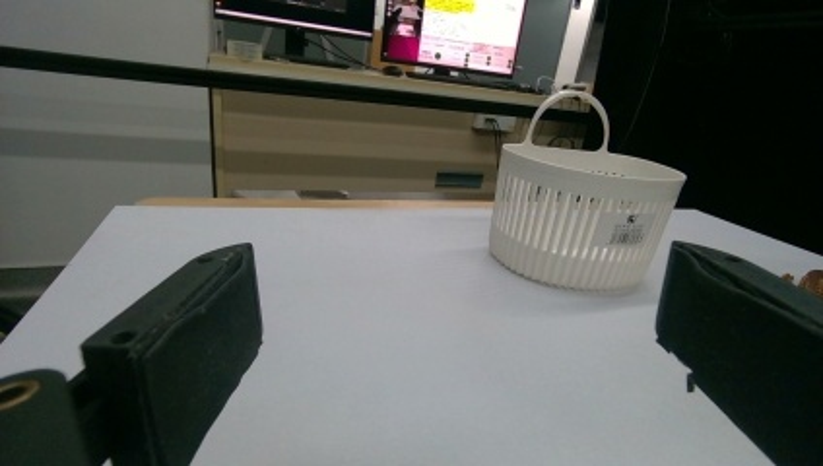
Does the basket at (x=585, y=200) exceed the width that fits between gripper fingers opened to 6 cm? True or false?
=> true
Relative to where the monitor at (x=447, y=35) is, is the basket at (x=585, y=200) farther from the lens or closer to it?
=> closer
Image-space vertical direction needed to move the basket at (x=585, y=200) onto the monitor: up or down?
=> up
